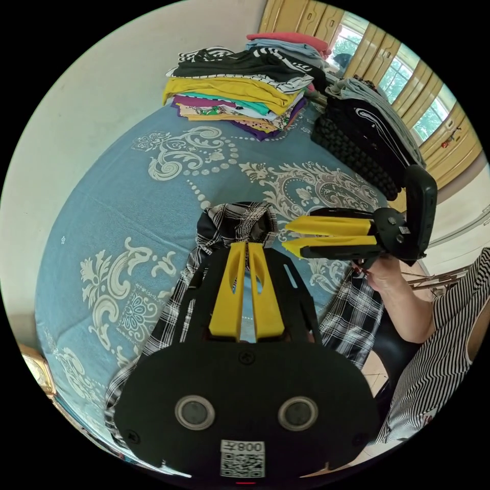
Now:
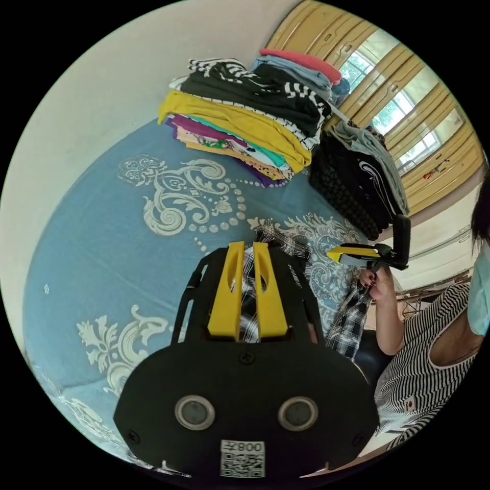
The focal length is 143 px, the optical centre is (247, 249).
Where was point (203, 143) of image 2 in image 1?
[201, 113]
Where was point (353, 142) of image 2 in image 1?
[343, 90]
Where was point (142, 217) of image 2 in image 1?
[146, 171]
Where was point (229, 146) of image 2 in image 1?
[222, 111]
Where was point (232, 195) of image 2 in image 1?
[226, 147]
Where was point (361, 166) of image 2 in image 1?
[358, 113]
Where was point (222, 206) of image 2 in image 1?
[216, 156]
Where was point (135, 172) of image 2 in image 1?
[145, 143]
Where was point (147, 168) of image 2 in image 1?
[155, 139]
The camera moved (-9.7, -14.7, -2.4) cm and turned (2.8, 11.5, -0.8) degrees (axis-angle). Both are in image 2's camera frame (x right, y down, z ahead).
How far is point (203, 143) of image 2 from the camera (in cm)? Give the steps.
Match in image 1: (201, 113)
Lens distortion: too large to triangulate
Depth ≈ 37.4 cm
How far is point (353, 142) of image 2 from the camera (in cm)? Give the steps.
Match in image 1: (343, 90)
Lens distortion: too large to triangulate
Depth ≈ 33.3 cm
